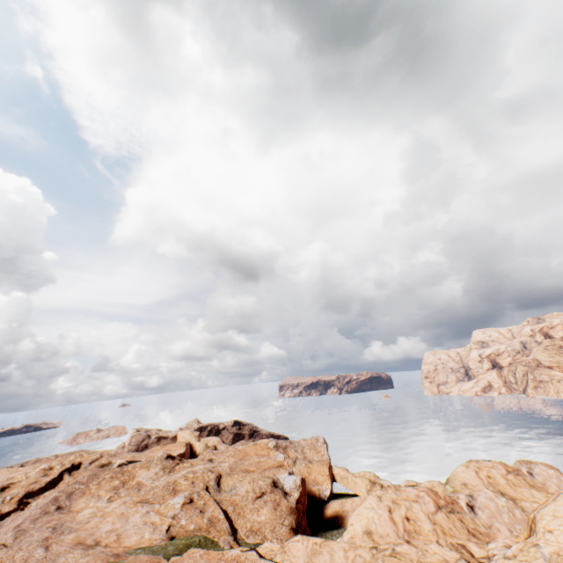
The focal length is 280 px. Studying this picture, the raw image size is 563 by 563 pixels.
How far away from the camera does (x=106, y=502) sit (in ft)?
132

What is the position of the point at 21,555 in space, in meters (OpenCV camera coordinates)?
(-23.92, 25.22, 25.91)

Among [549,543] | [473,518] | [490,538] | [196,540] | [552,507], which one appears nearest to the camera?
[549,543]

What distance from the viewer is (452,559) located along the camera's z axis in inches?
736

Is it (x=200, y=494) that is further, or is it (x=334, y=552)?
(x=200, y=494)

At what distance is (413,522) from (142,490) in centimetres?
4015

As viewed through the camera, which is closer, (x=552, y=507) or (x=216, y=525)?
(x=552, y=507)

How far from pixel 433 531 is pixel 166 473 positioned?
1765 inches

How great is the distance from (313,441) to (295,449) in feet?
18.4

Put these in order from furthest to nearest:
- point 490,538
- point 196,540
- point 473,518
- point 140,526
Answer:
1. point 140,526
2. point 196,540
3. point 473,518
4. point 490,538

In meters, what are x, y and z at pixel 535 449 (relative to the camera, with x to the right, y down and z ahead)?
(67.22, 44.39, 74.56)

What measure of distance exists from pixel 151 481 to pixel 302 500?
27.8m

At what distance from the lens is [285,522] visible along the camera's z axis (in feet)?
106

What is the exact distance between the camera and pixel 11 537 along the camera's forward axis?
30203 mm

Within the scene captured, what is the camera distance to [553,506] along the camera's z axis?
2119 centimetres

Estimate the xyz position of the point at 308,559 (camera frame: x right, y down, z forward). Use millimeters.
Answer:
(2069, 21466, 21703)

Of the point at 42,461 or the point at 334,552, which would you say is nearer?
the point at 334,552

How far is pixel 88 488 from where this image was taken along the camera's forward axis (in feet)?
144

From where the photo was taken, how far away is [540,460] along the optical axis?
67.1 m

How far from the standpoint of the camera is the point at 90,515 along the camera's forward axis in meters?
33.9

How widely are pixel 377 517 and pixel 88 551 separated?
26898 millimetres

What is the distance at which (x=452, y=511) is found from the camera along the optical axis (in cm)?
2661

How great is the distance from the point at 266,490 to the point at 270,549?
1296 cm
